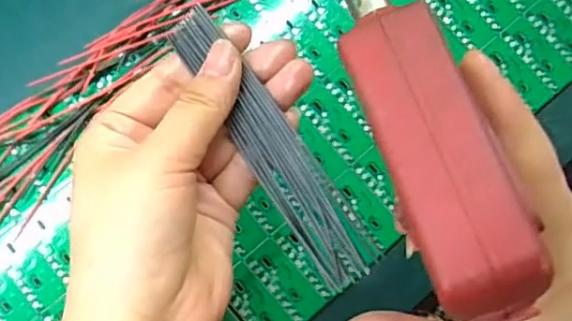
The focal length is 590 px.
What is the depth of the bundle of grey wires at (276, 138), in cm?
22.4
